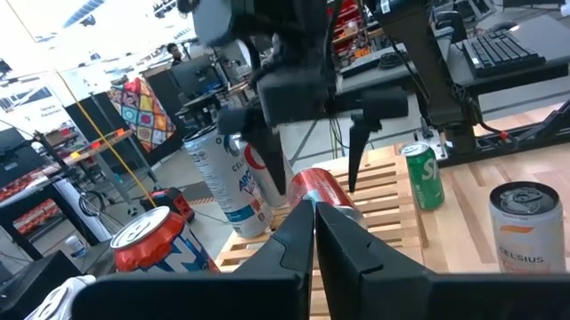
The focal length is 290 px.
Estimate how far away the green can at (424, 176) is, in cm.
54.2
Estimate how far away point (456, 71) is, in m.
0.94
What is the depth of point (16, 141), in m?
2.57
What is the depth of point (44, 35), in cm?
423.8
